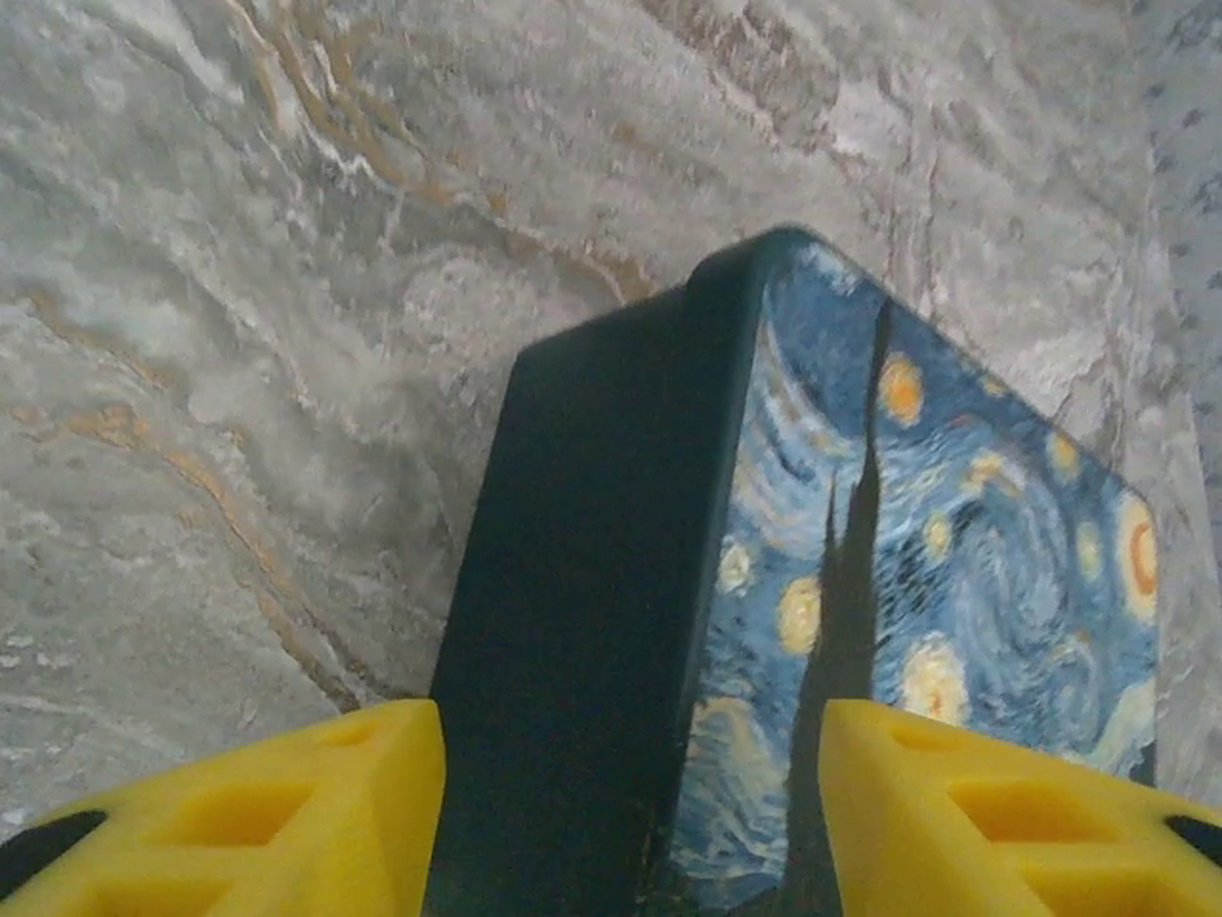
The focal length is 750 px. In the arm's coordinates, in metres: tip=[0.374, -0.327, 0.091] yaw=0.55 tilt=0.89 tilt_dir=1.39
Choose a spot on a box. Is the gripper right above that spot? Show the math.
Box: at (573, 574)
Where the gripper would land: (619, 738)
Gap right in the image ~ 0.009 m (measured in the arm's xy plane; from this camera angle, the point appears left of the landing spot)
Gap up in the image ~ 0.021 m
Image right, in the arm's axes = (cos(yaw), sin(yaw)) = (cos(0.55), sin(0.55)) = (0.853, 0.523)
Image up, in the arm's axes = (-sin(yaw), cos(yaw)) = (-0.523, 0.853)
Move = gap right * image right + gap up * image up = 0.009 * (0.853, 0.523) + 0.021 * (-0.523, 0.853) = (-0.003, 0.023) m
Target = tip + move = (0.374, -0.327) + (-0.003, 0.023) = (0.371, -0.304) m
Length of the move = sqrt((-0.003)**2 + 0.023**2) = 0.023 m
Lined up (within 0.02 m)? 0.023 >= 0.02, so no
